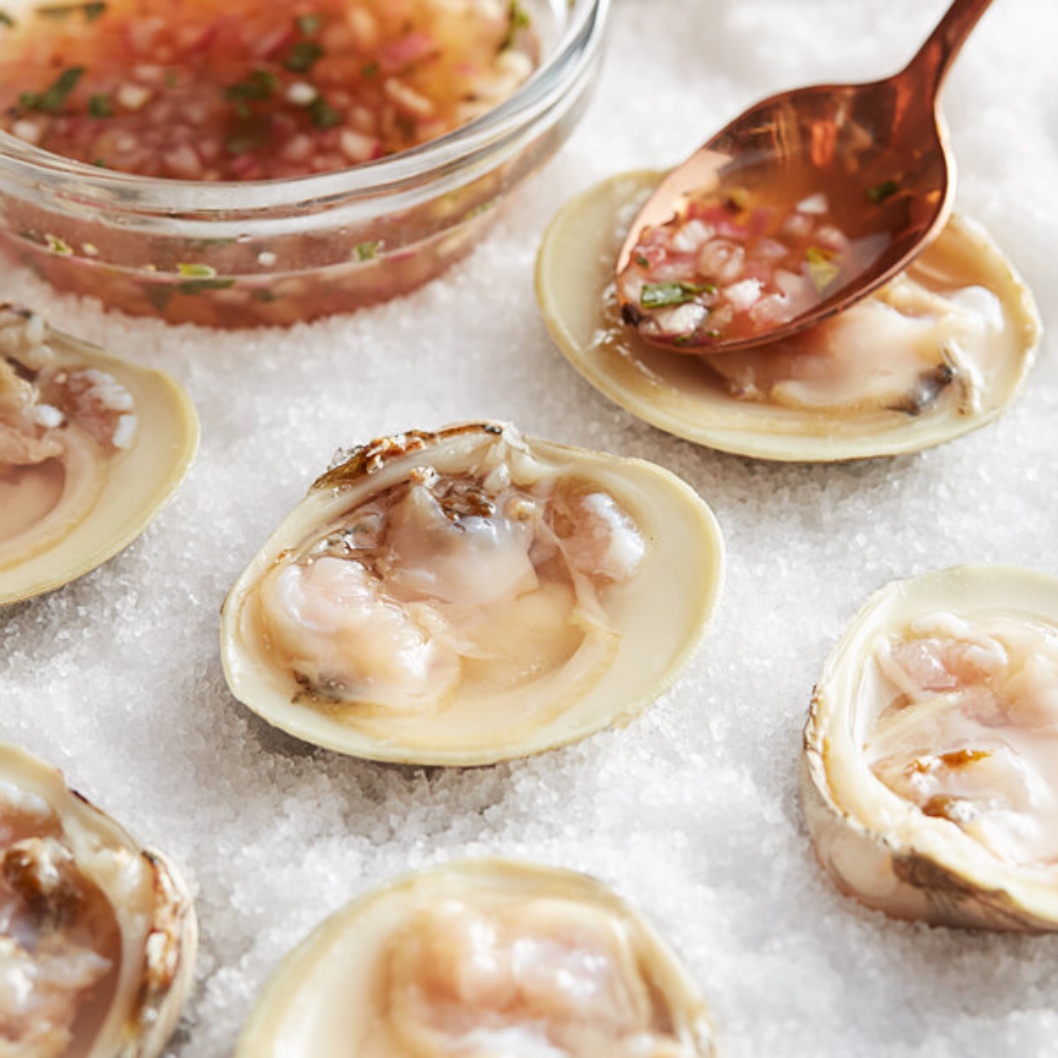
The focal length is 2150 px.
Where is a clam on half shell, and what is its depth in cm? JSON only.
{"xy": [812, 374], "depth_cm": 27.6}
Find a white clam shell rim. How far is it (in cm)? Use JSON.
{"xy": [702, 390], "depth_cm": 27.7}
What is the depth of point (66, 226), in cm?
27.8
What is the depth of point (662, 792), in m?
0.246
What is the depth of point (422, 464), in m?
0.258
